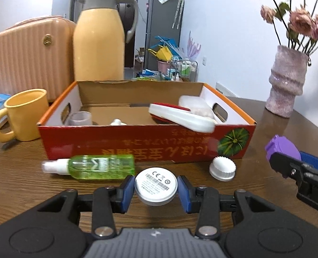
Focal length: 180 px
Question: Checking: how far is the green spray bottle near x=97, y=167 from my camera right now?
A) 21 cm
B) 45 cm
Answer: A

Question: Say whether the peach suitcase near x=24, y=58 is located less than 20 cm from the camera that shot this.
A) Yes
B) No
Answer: B

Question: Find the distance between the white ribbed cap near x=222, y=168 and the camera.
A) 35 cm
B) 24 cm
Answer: B

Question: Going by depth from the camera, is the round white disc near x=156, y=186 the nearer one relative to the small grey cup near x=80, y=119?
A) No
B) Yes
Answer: B

